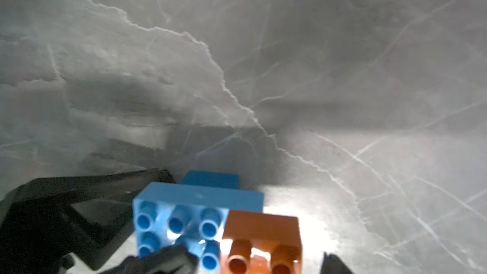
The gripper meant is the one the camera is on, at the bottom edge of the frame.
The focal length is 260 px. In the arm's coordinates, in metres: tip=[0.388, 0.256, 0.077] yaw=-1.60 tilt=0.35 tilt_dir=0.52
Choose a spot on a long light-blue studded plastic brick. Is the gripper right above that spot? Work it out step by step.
Long light-blue studded plastic brick: pixel (194, 201)
Going straight down, the gripper lands at: (228, 257)
Offset right in the image ≈ -0.020 m
Offset up in the image ≈ 0.010 m
Image right, in the arm's axes = (cos(yaw), sin(yaw)) = (cos(-1.60), sin(-1.60)) = (-0.029, -1.000)
Image up, in the arm's axes = (-sin(yaw), cos(yaw)) = (1.000, -0.029)
Move = offset right × image right + offset up × image up = -0.020 × (-0.029, -1.000) + 0.010 × (1.000, -0.029) = (0.011, 0.020) m
New position = tip + move = (0.388, 0.256) + (0.011, 0.020) = (0.399, 0.276) m
Length of the move = √(0.011² + 0.020²) = 0.023 m
Lined up (within 0.02 m)? 0.023 ≥ 0.02, so no
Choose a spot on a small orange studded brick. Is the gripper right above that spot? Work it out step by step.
Small orange studded brick: pixel (260, 266)
Going straight down, the gripper lands at: (228, 257)
Offset right in the image ≈ 0.012 m
Offset up in the image ≈ -0.004 m
Image right, in the arm's axes = (cos(yaw), sin(yaw)) = (cos(-1.60), sin(-1.60)) = (-0.029, -1.000)
Image up, in the arm's axes = (-sin(yaw), cos(yaw)) = (1.000, -0.029)
Move = offset right × image right + offset up × image up = 0.012 × (-0.029, -1.000) + (-0.004) × (1.000, -0.029) = (-0.004, -0.012) m
New position = tip + move = (0.388, 0.256) + (-0.004, -0.012) = (0.384, 0.244) m
Length of the move = √((-0.004)² + (-0.012)²) = 0.013 m
Lined up (within 0.02 m)? 0.013 < 0.02, so yes
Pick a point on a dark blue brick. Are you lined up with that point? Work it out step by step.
Dark blue brick: pixel (210, 179)
Going straight down, the gripper lands at: (228, 257)
Offset right in the image ≈ -0.020 m
Offset up in the image ≈ 0.008 m
Image right, in the arm's axes = (cos(yaw), sin(yaw)) = (cos(-1.60), sin(-1.60)) = (-0.029, -1.000)
Image up, in the arm's axes = (-sin(yaw), cos(yaw)) = (1.000, -0.029)
Move = offset right × image right + offset up × image up = -0.020 × (-0.029, -1.000) + 0.008 × (1.000, -0.029) = (0.009, 0.020) m
New position = tip + move = (0.388, 0.256) + (0.009, 0.020) = (0.397, 0.276) m
Length of the move = √(0.009² + 0.020²) = 0.022 m
Lined up (within 0.02 m)? 0.022 ≥ 0.02, so no
